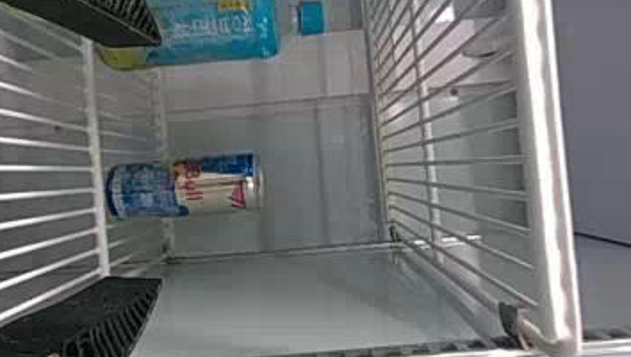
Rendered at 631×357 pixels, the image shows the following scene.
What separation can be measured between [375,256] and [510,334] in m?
0.228

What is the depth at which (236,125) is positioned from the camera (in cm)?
49.5

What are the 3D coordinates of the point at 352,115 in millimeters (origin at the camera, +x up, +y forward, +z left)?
(83, 505, -47)

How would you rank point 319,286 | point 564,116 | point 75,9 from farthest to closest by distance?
point 564,116, point 319,286, point 75,9

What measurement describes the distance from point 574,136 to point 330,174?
0.911ft

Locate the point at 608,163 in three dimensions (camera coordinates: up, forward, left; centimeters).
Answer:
(1.5, 38.8, -28.8)

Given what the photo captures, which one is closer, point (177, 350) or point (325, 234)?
point (177, 350)

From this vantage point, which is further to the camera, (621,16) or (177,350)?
(621,16)

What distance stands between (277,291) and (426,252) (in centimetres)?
15.2

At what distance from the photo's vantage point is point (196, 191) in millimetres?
327

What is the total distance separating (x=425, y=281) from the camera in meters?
0.325

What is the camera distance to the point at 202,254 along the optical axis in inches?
19.48

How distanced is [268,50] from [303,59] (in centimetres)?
15.1

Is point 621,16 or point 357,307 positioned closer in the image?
point 357,307

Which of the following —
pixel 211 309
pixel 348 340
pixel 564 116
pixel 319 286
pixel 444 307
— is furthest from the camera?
pixel 564 116

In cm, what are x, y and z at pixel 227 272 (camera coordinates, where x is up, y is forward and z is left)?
(-9.9, 41.0, 9.4)

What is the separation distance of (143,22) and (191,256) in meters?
0.377

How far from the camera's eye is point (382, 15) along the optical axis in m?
0.445

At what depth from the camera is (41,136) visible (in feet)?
1.588

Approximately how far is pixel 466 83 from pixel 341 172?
0.644 feet

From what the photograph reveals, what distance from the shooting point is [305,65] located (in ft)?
1.613

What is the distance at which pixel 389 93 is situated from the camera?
0.482 meters

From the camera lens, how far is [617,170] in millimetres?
378
